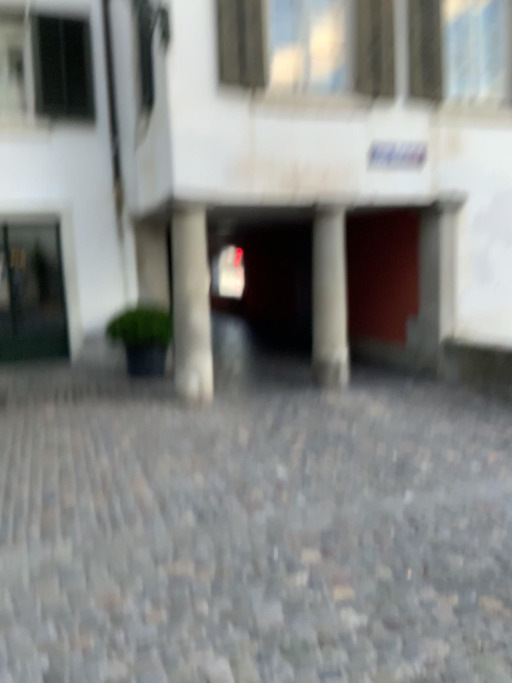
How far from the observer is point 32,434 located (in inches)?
176

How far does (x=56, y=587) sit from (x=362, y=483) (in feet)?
6.34

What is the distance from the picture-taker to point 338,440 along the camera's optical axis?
448 cm

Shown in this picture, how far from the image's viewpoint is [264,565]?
103 inches

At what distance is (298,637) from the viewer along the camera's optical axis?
2143mm

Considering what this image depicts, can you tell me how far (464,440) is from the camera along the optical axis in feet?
14.8

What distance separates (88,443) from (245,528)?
5.88 ft

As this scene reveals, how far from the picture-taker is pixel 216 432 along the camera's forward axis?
4.62 metres

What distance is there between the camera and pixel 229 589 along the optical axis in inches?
95.7

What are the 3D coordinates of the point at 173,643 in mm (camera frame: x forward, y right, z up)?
(2096, -298, -1129)

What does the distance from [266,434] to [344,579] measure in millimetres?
2102

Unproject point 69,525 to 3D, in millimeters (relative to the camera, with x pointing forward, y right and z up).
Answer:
(3021, -977, -1009)

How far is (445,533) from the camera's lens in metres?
2.95

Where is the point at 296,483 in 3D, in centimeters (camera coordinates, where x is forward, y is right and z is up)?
(361, 26, -94)

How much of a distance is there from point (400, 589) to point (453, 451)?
2.01m

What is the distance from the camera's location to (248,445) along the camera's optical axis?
14.2 feet

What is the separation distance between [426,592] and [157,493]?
5.41ft
